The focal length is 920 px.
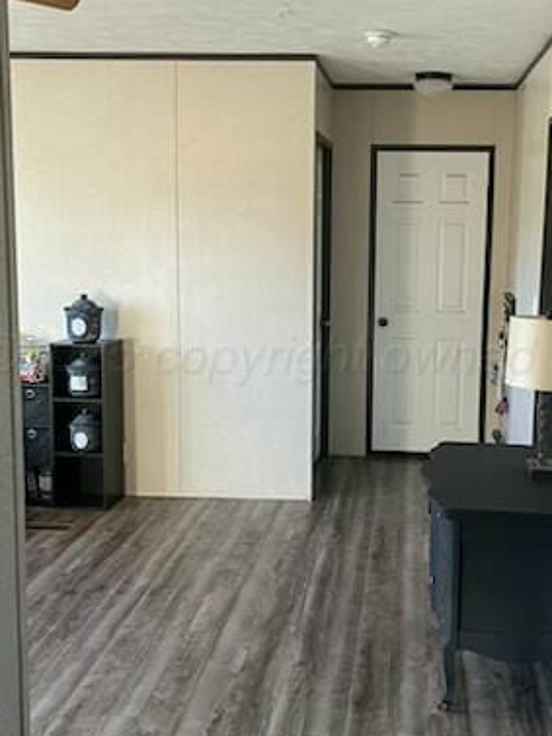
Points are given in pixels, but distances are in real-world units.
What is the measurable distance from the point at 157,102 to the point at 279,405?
184cm

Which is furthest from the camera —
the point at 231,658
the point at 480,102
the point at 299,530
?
the point at 480,102

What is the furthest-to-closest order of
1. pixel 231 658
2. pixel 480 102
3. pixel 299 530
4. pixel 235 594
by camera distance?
pixel 480 102 > pixel 299 530 > pixel 235 594 > pixel 231 658

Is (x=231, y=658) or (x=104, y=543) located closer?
(x=231, y=658)

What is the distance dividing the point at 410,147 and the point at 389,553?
2829 millimetres

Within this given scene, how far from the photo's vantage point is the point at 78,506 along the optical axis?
5374mm

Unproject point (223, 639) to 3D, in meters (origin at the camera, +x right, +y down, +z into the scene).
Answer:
(-0.20, 1.07, 3.65)

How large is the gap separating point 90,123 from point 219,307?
1261 mm

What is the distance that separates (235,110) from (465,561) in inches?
123

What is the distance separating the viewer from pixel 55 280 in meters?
5.47

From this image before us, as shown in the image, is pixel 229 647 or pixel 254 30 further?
pixel 254 30

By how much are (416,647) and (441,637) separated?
1.36 ft

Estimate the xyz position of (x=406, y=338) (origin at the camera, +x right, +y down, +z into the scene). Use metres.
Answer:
(0.90, -0.20, 6.25)

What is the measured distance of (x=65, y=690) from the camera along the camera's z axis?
3266 mm

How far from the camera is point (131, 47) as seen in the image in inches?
198

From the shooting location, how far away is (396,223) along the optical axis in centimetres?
613

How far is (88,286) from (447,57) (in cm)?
241

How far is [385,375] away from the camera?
631cm

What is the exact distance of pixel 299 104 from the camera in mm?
5076

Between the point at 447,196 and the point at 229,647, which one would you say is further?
the point at 447,196

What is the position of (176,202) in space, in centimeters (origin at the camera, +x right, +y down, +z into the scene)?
(-56, -95, 527)

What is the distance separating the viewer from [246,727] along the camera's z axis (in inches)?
119

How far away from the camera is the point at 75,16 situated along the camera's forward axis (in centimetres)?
428
